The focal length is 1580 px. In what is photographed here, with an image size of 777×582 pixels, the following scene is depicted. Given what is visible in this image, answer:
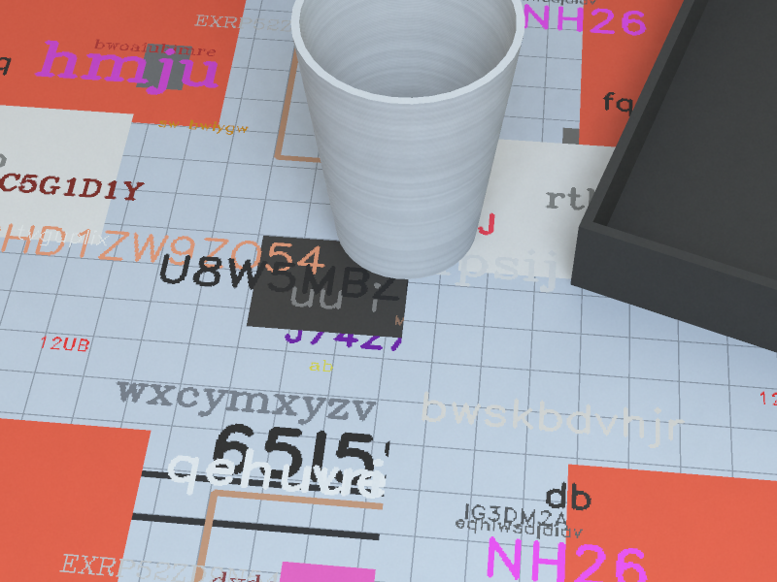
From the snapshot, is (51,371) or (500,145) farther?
(500,145)

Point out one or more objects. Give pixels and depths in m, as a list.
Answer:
- cup (401, 145): 0.561 m

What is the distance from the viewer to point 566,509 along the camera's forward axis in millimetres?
575

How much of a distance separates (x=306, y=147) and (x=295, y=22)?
4.85 inches

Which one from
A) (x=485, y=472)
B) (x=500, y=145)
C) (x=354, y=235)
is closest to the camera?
(x=485, y=472)

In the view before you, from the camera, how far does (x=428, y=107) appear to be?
1.781 ft

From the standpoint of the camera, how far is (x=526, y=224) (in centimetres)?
65.6

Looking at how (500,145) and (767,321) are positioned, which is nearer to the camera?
(767,321)

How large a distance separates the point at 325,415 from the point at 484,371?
2.52 inches

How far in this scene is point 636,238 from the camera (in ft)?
1.983

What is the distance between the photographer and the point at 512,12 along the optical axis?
0.572m

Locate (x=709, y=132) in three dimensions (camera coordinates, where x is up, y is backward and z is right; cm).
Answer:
(6.9, -68.3, 13.9)

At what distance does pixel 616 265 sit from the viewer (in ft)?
2.022

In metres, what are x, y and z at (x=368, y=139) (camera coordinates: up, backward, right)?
(0.054, -0.562, -0.007)

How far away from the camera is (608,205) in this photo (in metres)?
0.636

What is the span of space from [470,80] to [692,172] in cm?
11.3

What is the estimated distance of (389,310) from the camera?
2.067 ft

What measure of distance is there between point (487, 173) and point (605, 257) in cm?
5.7
